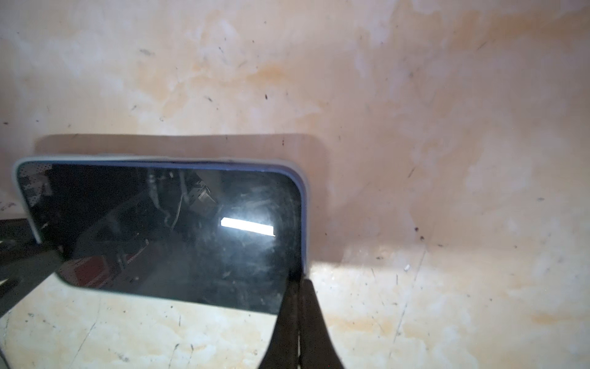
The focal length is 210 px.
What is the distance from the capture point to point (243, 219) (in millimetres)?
96

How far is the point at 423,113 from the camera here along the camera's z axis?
0.086 metres

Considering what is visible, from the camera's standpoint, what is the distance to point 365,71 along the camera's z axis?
0.276 ft

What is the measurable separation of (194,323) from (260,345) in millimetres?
44

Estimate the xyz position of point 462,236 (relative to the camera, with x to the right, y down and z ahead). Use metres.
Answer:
(0.078, 0.025, 0.098)

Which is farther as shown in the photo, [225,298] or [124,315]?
[124,315]

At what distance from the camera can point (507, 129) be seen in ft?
0.277

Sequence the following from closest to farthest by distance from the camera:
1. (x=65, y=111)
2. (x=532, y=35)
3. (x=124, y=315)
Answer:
1. (x=532, y=35)
2. (x=65, y=111)
3. (x=124, y=315)

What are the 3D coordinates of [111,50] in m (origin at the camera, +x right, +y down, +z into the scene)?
(-0.083, -0.054, 0.091)

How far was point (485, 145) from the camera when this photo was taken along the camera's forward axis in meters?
0.087

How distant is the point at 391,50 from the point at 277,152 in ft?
0.199

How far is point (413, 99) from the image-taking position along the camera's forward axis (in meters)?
0.085

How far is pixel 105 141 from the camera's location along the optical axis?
103mm

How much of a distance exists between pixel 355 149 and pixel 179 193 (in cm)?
8.2

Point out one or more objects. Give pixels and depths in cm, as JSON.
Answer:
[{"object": "phone", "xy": [178, 236], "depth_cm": 10.2}]

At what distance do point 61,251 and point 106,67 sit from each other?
0.318 feet

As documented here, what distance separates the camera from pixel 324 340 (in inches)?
2.43

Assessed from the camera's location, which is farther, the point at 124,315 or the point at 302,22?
the point at 124,315
